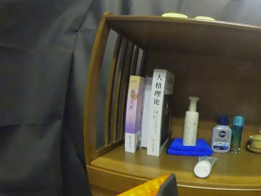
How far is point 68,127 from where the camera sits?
1.01m

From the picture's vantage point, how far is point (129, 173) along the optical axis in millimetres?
421

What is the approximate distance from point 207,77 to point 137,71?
0.843 ft

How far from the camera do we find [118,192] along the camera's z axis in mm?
415

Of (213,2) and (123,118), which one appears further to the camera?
(213,2)

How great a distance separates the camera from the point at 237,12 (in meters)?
1.08

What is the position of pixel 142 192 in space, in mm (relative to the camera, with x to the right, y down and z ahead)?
(1, 70, 123)

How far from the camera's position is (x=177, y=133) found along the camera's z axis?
0.70 meters

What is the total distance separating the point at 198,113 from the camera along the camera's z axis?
68.4 centimetres

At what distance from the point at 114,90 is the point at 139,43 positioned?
7.64 inches

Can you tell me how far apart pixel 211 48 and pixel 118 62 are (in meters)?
0.28

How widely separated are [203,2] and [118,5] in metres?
0.55

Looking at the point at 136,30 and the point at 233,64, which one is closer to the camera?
the point at 136,30

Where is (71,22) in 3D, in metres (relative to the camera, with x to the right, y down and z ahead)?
(-0.383, -0.445, 1.032)

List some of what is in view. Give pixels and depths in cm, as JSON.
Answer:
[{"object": "lidded cup", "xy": [260, 141], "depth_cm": 52.9}, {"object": "blue cloth", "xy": [188, 148], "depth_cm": 54.6}, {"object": "countertop stand books", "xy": [156, 112], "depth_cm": 53.0}, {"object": "white tube", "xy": [205, 166], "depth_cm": 38.4}, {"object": "white pump bottle", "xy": [191, 121], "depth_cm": 59.2}]

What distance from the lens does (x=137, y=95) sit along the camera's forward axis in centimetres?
54.5

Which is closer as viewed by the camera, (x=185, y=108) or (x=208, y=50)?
(x=208, y=50)

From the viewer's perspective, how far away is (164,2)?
119.1 cm
